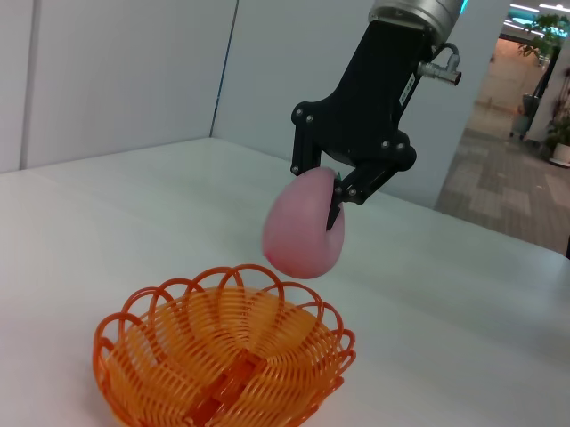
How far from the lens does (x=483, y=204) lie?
2.873 metres

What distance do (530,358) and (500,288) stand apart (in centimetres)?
13.0

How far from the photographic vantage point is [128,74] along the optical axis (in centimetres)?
63.1

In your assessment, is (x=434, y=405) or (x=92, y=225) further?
(x=92, y=225)

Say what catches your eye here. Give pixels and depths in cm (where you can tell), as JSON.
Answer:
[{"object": "coils", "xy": [223, 357], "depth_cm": 32.0}, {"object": "peach", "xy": [305, 227]}]

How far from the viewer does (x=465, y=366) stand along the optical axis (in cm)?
39.4

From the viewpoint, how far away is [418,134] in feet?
2.537

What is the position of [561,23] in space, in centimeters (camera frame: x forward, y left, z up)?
(373.2, -192.6, 131.7)

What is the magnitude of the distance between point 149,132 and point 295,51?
0.810ft

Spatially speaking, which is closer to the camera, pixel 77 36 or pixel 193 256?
pixel 193 256

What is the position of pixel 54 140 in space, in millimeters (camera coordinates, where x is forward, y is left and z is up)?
(565, 231, 79)

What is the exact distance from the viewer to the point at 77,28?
54.0 centimetres

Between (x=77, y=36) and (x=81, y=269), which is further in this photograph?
(x=77, y=36)

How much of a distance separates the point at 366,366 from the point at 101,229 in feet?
0.811

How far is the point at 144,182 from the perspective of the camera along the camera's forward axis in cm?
59.6

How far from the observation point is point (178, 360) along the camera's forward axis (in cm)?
30.4

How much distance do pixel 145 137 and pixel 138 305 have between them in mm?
383

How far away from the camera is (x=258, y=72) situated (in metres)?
0.813
